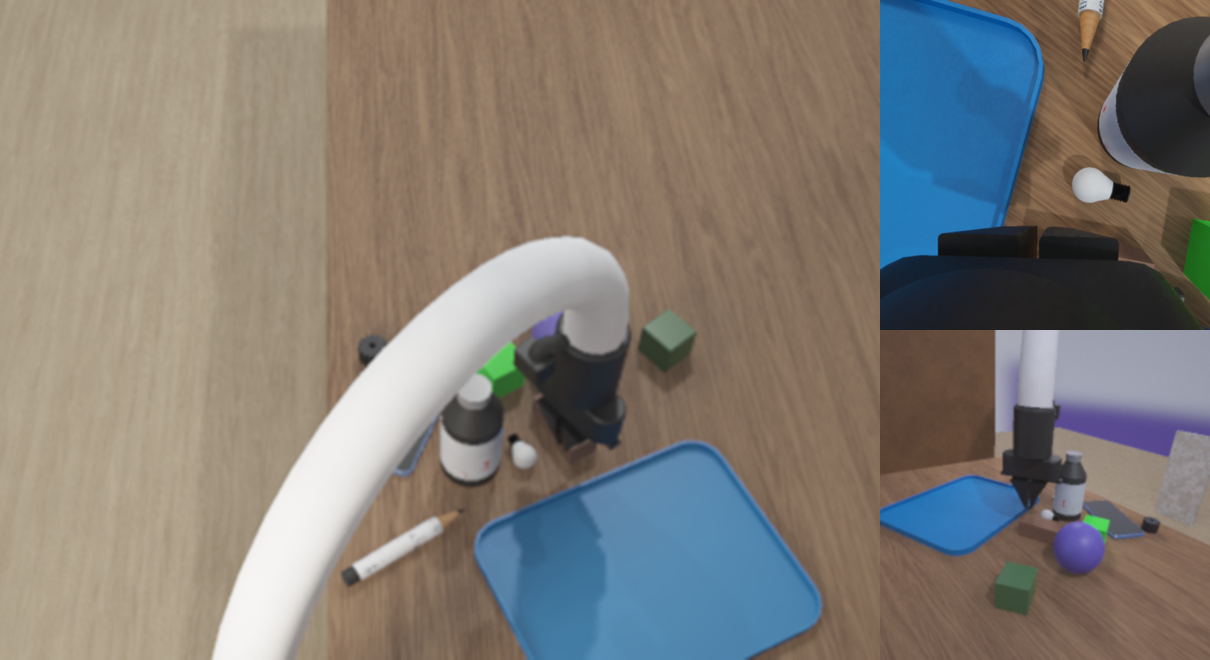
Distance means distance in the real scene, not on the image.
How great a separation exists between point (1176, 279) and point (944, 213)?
168 mm

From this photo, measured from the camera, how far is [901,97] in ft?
0.627

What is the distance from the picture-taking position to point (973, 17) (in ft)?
0.606

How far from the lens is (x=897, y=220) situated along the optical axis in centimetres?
19.4

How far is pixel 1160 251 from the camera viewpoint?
0.179 meters

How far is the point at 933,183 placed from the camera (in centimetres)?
19.0

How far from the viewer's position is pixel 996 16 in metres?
0.175

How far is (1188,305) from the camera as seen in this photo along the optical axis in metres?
0.178

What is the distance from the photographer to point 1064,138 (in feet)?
0.602

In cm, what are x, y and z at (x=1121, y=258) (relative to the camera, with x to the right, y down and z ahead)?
(4.6, 5.6, 15.5)

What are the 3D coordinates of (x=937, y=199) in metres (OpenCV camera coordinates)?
(-0.072, 0.024, 0.190)

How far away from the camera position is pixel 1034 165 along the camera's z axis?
186 mm

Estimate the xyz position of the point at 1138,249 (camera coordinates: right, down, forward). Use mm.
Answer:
(65, 59, 176)
